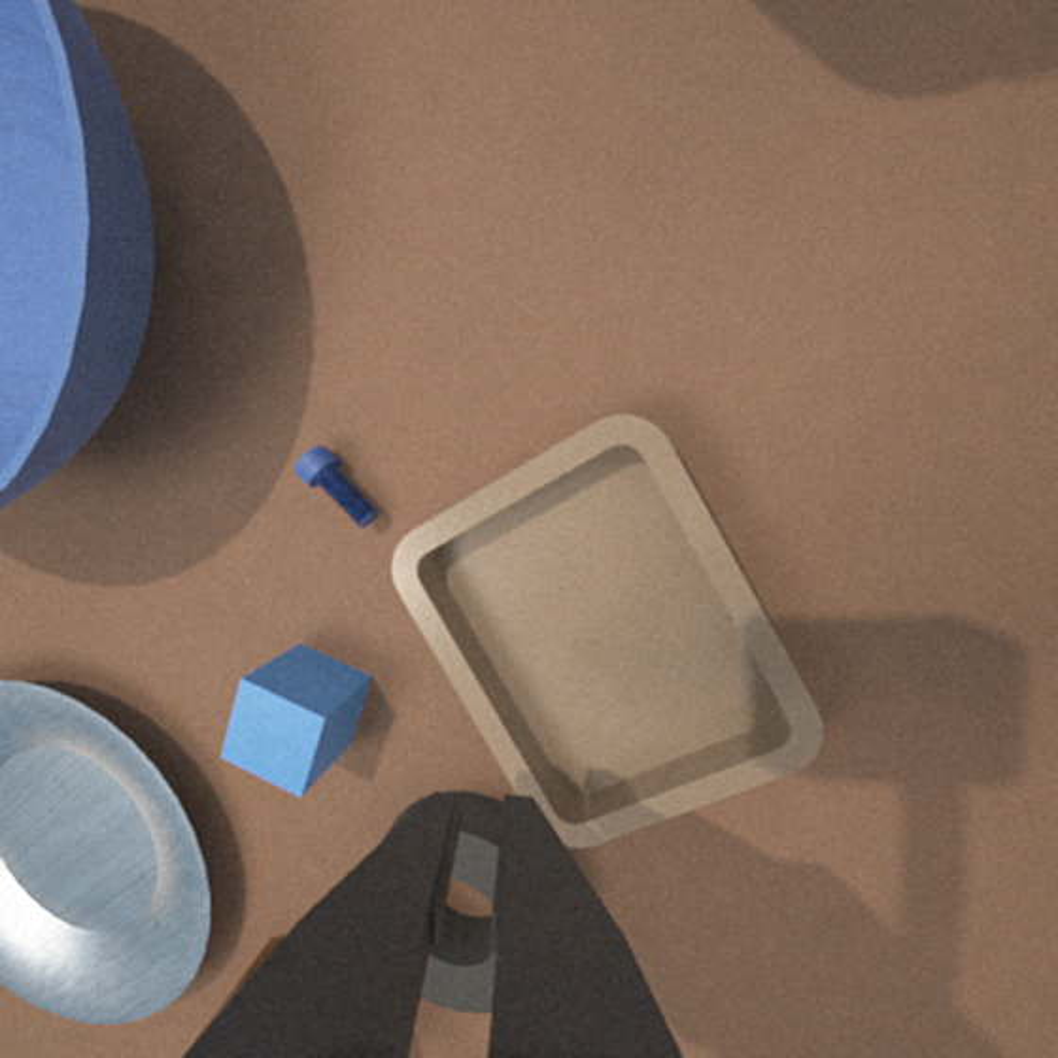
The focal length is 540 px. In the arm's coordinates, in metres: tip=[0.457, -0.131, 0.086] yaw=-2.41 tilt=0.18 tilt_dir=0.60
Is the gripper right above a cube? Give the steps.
Cube: at (295, 716)
Going straight down, the gripper lands at: (524, 708)
Offset right in the image ≈ -0.065 m
Offset up in the image ≈ 0.001 m
Image right, in the arm's axes = (cos(yaw), sin(yaw)) = (cos(-2.41), sin(-2.41)) = (-0.744, -0.668)
Image up, in the arm's axes = (-sin(yaw), cos(yaw)) = (0.668, -0.744)
Move = offset right × image right + offset up × image up = -0.065 × (-0.744, -0.668) + 0.001 × (0.668, -0.744) = (0.049, 0.043) m
New position = tip + move = (0.457, -0.131) + (0.049, 0.043) = (0.506, -0.088) m
Distance to move = √(0.049² + 0.043²) = 0.065 m
Lined up (within 0.02 m)? 0.065 ≥ 0.02, so no
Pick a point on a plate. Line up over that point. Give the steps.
Plate: at (91, 866)
Going straight down, the gripper lands at: (524, 708)
Offset right in the image ≈ -0.180 m
Offset up in the image ≈ -0.096 m
Image right, in the arm's axes = (cos(yaw), sin(yaw)) = (cos(-2.41), sin(-2.41)) = (-0.744, -0.668)
Image up, in the arm's axes = (-sin(yaw), cos(yaw)) = (0.668, -0.744)
Move = offset right × image right + offset up × image up = -0.180 × (-0.744, -0.668) + (-0.096) × (0.668, -0.744) = (0.070, 0.192) m
New position = tip + move = (0.457, -0.131) + (0.070, 0.192) = (0.527, 0.061) m
Distance to move = √(0.070² + 0.192²) = 0.204 m
Lined up before the move (within 0.02 m)? 0.204 ≥ 0.02, so no
